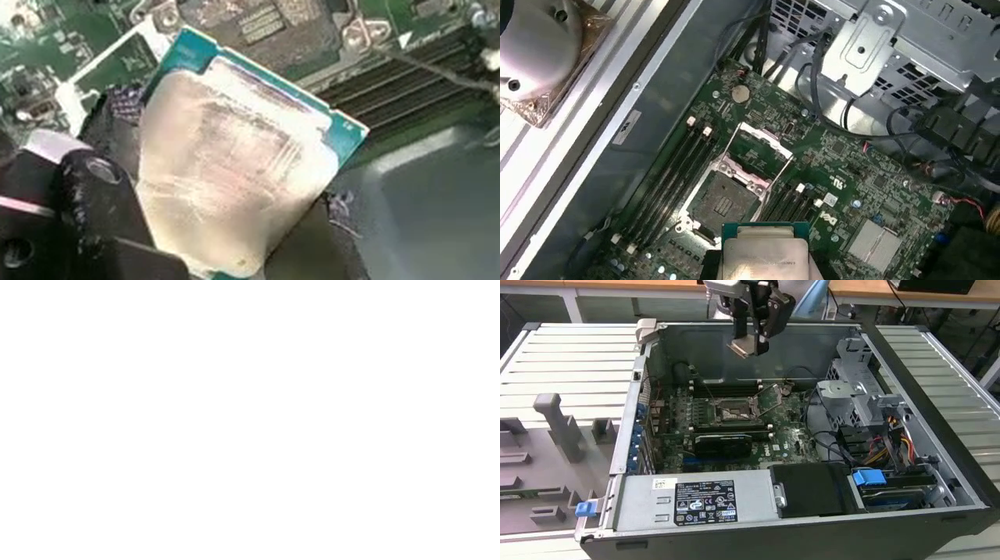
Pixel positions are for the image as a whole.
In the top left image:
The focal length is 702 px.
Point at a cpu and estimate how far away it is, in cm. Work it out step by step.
Location: (238, 163)
Endpoints: (140, 119), (302, 212)
Span in pixels = √((302 - 140)² + (212 - 119)²) = 187 px
Physical span ≈ 4.1 cm
Distance from the camera = focal length × physical span / span in pixels = 702 × 4.1 / 187 = 15.4 cm
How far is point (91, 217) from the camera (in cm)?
9.9
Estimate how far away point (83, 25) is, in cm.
32.0
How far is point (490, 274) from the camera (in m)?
0.269
